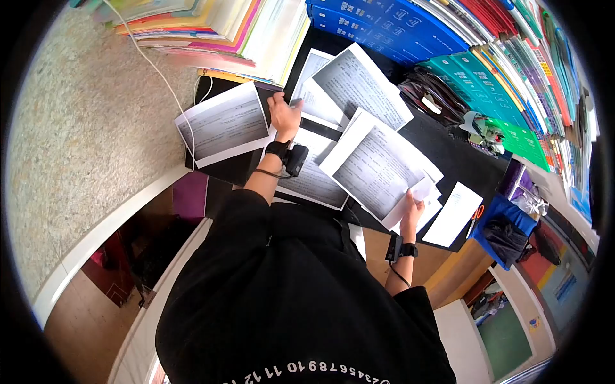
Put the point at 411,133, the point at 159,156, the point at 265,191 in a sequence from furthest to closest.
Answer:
the point at 411,133 > the point at 159,156 > the point at 265,191

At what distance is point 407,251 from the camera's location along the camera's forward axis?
0.432m

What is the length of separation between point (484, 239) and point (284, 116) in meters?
1.652

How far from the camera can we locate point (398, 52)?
393 mm

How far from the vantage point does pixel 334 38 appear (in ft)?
1.447

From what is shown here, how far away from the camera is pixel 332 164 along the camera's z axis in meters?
0.567

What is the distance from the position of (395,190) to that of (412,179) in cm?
6.1

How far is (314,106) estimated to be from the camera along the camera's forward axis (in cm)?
53.6

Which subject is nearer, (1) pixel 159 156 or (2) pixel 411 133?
(1) pixel 159 156

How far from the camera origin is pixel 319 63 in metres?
0.484

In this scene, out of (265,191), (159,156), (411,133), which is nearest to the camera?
(265,191)

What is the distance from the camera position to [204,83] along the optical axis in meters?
0.507

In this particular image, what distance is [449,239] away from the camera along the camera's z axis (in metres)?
0.745

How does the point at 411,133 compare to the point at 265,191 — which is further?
the point at 411,133

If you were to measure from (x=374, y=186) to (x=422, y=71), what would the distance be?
0.356m

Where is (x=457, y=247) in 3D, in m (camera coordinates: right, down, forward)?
(0.765, 0.309, 0.726)

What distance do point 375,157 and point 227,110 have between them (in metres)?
0.469

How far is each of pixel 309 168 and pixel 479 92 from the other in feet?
1.829

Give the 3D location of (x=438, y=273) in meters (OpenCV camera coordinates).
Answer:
(1.495, 0.983, 1.664)

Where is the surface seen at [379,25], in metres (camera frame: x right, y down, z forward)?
(0.159, -0.341, 0.293)

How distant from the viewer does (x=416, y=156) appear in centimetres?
46.4

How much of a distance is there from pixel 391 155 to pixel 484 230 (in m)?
1.248
